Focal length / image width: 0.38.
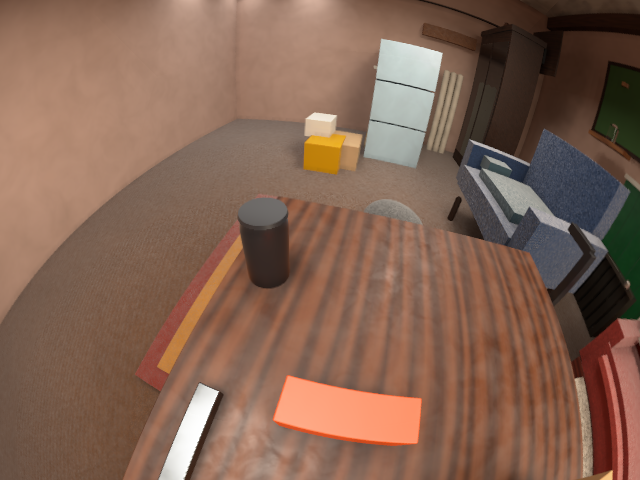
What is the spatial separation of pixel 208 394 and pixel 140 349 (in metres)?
1.131

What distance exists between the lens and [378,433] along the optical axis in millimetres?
168

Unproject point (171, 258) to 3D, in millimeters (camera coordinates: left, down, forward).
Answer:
(995, 124, 1407)

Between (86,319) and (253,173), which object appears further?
(253,173)

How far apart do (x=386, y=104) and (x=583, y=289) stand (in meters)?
2.824

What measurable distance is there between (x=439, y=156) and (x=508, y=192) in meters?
2.385

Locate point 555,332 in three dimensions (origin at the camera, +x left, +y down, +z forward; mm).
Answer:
(-490, 193, 304)

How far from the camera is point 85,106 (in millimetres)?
1234

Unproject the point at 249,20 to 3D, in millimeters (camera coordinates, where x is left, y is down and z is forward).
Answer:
(1202, -3743, 2785)

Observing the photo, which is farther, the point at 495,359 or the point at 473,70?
the point at 473,70

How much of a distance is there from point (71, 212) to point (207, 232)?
5.221 ft

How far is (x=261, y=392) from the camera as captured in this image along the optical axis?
0.819 ft

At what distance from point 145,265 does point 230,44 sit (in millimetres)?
3921

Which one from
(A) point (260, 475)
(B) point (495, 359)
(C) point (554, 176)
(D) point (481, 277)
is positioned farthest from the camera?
(C) point (554, 176)

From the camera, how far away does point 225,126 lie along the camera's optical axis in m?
3.690

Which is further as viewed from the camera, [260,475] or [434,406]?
[434,406]

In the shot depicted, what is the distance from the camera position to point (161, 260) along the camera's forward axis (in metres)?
1.383

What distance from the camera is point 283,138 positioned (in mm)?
3207

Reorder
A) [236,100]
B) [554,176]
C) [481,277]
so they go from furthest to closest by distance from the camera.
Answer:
[236,100] → [554,176] → [481,277]

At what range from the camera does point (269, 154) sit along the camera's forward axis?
2.729m

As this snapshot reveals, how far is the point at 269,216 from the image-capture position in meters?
0.305

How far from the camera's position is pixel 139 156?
7.156 feet

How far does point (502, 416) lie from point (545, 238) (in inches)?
40.19
